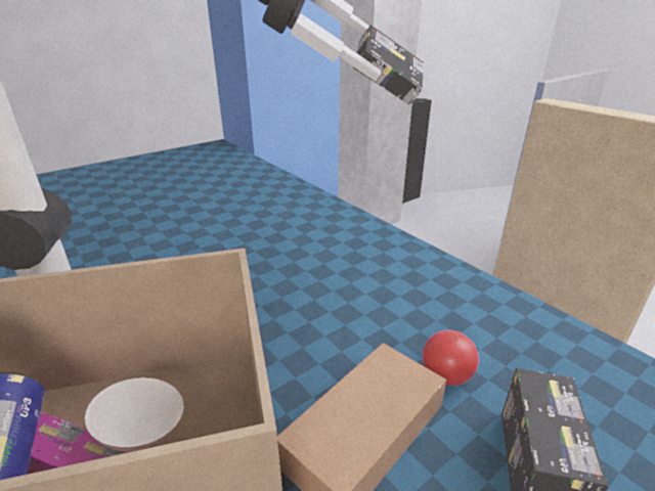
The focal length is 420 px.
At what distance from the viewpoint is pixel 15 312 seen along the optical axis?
1.559 ft

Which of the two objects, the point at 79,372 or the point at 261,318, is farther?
the point at 261,318

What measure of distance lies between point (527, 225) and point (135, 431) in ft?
5.46

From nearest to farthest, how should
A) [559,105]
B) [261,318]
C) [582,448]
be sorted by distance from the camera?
[582,448]
[261,318]
[559,105]

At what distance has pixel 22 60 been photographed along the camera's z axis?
2.29 meters

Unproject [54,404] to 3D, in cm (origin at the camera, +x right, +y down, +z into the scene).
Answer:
(-33.4, 19.5, 51.9)

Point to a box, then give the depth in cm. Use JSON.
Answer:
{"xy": [360, 425], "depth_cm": 44.2}

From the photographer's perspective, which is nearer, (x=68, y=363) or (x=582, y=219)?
(x=68, y=363)

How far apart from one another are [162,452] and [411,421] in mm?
265

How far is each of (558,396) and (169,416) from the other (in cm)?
41.0

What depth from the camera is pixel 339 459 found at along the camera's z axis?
408 mm

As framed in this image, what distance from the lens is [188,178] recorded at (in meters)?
1.18

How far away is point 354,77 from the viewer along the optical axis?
233.6cm

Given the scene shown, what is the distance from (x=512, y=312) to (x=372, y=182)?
195.7 centimetres

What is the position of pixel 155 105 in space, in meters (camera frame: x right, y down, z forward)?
(-1.039, -0.842, 2.552)

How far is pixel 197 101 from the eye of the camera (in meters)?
2.60

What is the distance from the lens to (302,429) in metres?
0.44

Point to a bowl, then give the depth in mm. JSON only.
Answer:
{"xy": [134, 413], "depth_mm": 458}

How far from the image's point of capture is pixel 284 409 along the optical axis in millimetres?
516
